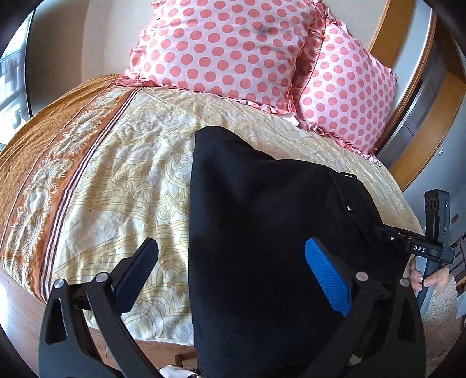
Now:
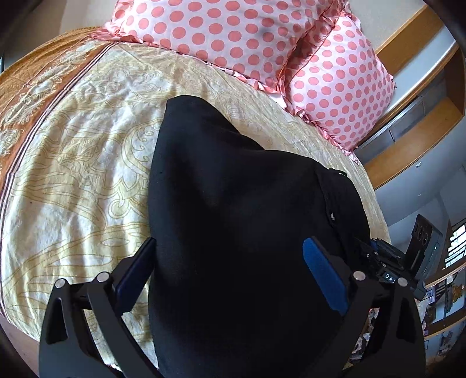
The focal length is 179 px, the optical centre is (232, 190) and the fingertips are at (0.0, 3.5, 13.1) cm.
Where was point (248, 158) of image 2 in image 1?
[264, 166]
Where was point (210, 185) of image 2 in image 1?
[237, 188]
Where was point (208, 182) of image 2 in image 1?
[236, 186]
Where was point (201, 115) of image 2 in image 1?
[225, 139]
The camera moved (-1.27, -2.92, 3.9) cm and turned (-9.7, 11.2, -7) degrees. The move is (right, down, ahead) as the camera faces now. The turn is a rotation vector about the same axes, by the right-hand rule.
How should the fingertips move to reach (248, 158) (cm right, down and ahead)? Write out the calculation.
Match in image 1: (264, 166)
Lens distortion: small
With the camera's turn undone = (264, 166) rotated by (9.7, -11.2, 7) degrees = (234, 137)
Parallax in y = 137 - 158 = -21 px
Pixels from centre = 137 - 190 = -53 px
Depth = (focal length * move down - pixels from centre * move ahead) / parallax = (179 * (-2.92) - (-53) * 3.9) / (-21) = (-522.68 - (-206.7)) / (-21) = -315.98 / (-21) = 15.0 cm
Right of the camera = (x - centre x) * depth / focal length = (248 - 232) * 15.0 / 179 = 1.3 cm
Down from the camera = (y - centre y) * depth / focal length = (158 - 190) * 15.0 / 179 = -2.7 cm
Offset = (right, down, depth) - fingertips = (1.3, -2.7, 15.0) - (0.0, 3.5, 13.1) = (1.3, -6.2, 1.9) cm
Between the fingers? no
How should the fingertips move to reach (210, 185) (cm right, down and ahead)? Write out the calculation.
Match in image 1: (237, 188)
Lens distortion: small
With the camera's turn undone = (237, 188) rotated by (9.7, -11.2, 7) degrees = (204, 156)
Parallax in y = 156 - 185 = -29 px
Pixels from centre = 156 - 190 = -34 px
Depth = (focal length * move down - pixels from centre * move ahead) / parallax = (179 * (-2.92) - (-34) * 3.9) / (-29) = (-522.68 - (-132.6)) / (-29) = -390.08 / (-29) = 13.5 cm
Right of the camera = (x - centre x) * depth / focal length = (210 - 232) * 13.5 / 179 = -1.7 cm
Down from the camera = (y - centre y) * depth / focal length = (185 - 190) * 13.5 / 179 = -0.4 cm
Offset = (right, down, depth) - fingertips = (-1.7, -0.4, 13.5) - (0.0, 3.5, 13.1) = (-1.7, -3.9, 0.4) cm
Between the fingers? no
